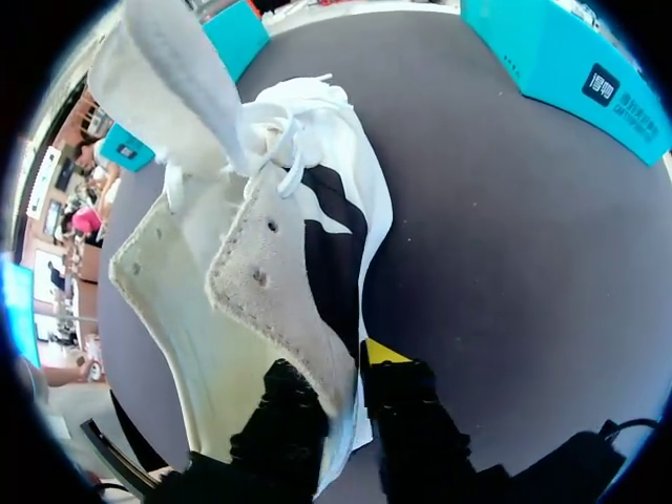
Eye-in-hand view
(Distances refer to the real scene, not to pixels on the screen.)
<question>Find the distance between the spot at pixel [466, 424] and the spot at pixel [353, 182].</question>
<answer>Roughly 18.0 centimeters.</answer>
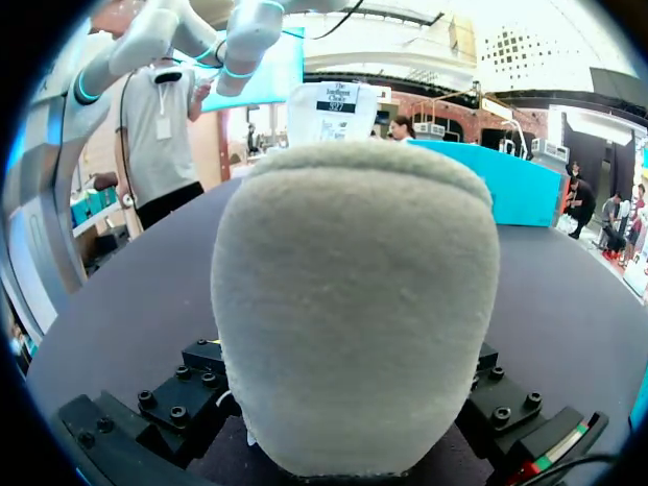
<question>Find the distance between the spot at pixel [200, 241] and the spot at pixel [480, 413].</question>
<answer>Roughly 35.3 centimeters.</answer>
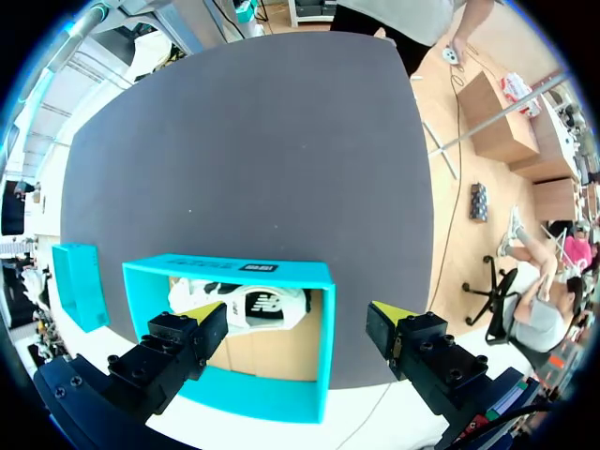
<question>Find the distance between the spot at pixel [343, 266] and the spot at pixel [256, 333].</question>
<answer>Roughly 23.1 centimeters.</answer>
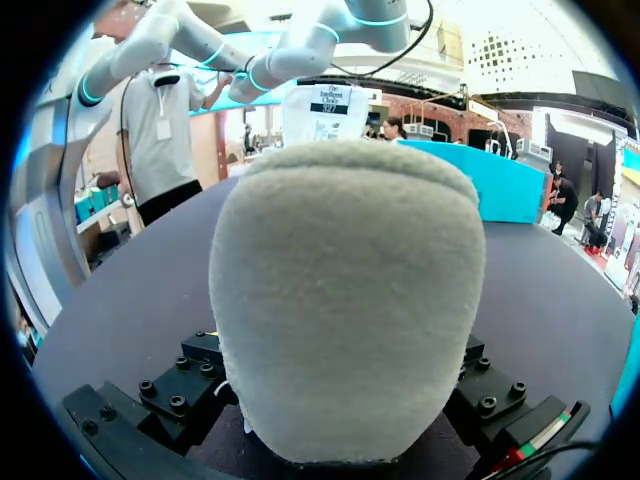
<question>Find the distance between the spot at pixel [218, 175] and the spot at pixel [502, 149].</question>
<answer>Roughly 642.9 centimeters.</answer>
